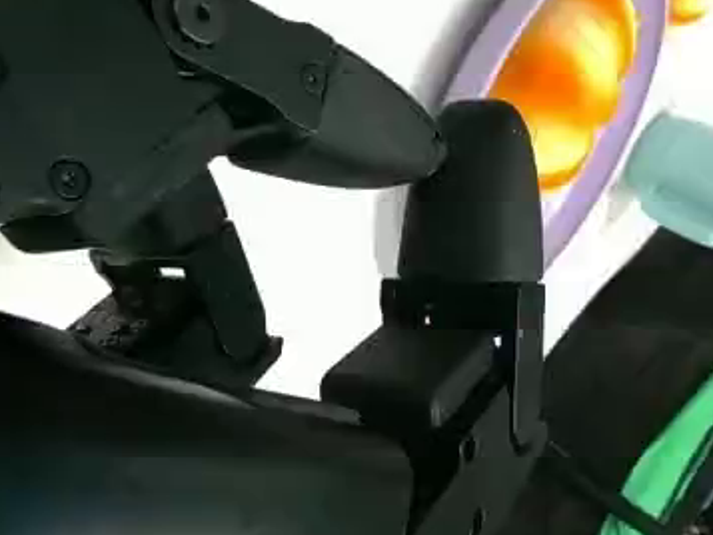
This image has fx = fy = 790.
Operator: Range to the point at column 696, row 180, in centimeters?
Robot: 51.4 cm.
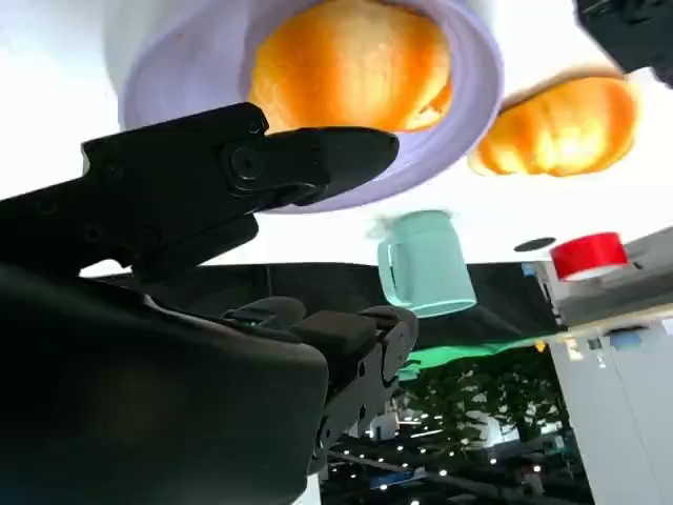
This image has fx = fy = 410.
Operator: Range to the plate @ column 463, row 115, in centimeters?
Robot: 24.1 cm.
